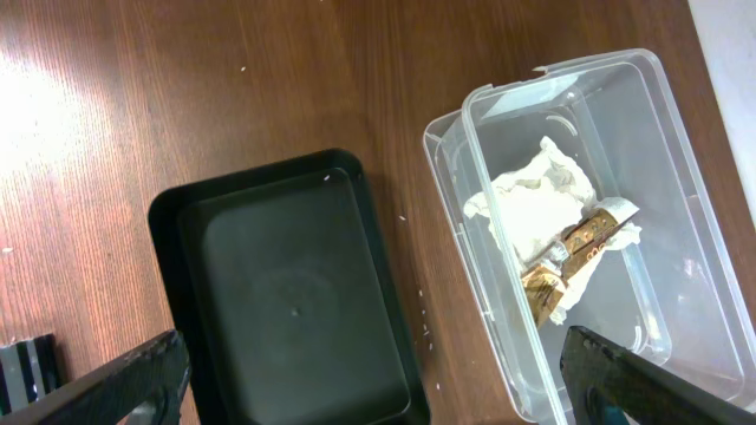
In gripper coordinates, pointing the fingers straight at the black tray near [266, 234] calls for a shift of 10.8 cm left and 10.7 cm down.
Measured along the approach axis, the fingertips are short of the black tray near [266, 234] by 24.9 cm.
